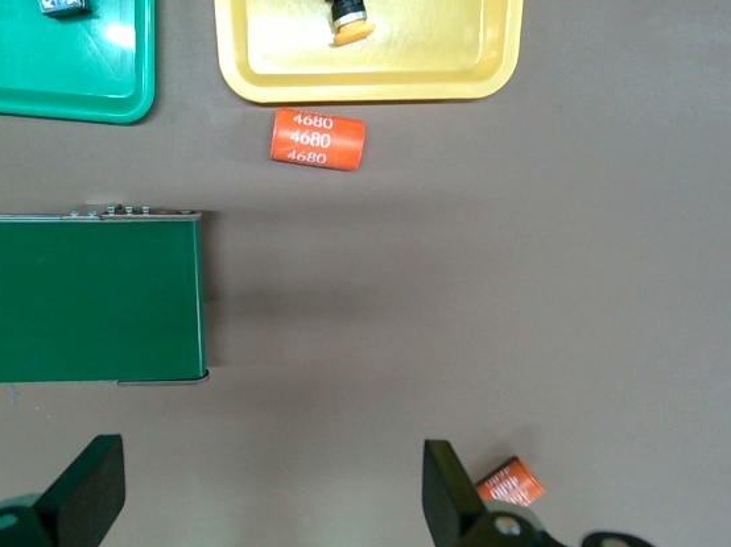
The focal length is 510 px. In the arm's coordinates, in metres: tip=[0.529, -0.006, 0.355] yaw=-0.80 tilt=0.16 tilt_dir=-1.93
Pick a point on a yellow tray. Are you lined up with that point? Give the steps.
Yellow tray: pixel (445, 42)
Where the gripper would land: (272, 234)
Error right in the image: about 0.165 m
Error up in the image: about 0.178 m
Image right, in the arm's axes = (cos(yaw), sin(yaw)) = (cos(-0.80), sin(-0.80)) = (0.697, -0.717)
Image up, in the arm's axes = (-sin(yaw), cos(yaw)) = (0.717, 0.697)
Move = error right * image right + error up * image up = 0.165 * (0.697, -0.717) + 0.178 * (0.717, 0.697) = (0.243, 0.006) m
Target = tip + move = (0.529, -0.006) + (0.243, 0.006) = (0.772, 0.000) m
Distance to move = sqrt(0.243^2 + 0.006^2) = 0.243 m
Lined up (within 0.02 m)? 0.243 >= 0.02, so no
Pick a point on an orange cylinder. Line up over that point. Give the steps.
Orange cylinder: pixel (310, 139)
Where the gripper would land: (272, 234)
Error right in the image: about 0.037 m
Error up in the image: about 0.092 m
Image right, in the arm's axes = (cos(yaw), sin(yaw)) = (cos(-0.80), sin(-0.80)) = (0.697, -0.717)
Image up, in the arm's axes = (-sin(yaw), cos(yaw)) = (0.717, 0.697)
Move = error right * image right + error up * image up = 0.037 * (0.697, -0.717) + 0.092 * (0.717, 0.697) = (0.092, 0.038) m
Target = tip + move = (0.529, -0.006) + (0.092, 0.038) = (0.621, 0.032) m
Distance to move = sqrt(0.092^2 + 0.038^2) = 0.100 m
Already lined up (within 0.02 m)? 0.100 >= 0.02, so no
